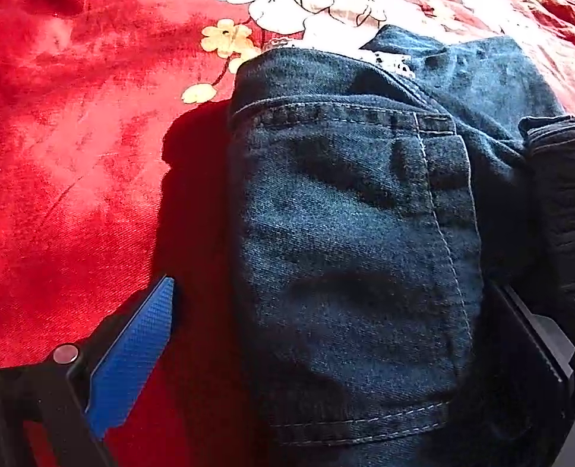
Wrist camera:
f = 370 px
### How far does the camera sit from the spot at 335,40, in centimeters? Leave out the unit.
18.7

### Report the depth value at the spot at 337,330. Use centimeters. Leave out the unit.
8.8

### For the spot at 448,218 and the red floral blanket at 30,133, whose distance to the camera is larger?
red floral blanket at 30,133

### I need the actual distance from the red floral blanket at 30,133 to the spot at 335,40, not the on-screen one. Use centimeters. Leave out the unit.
17.0

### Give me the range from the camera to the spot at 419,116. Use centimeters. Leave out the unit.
10.9

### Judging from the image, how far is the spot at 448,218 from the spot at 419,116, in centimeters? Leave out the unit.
3.7

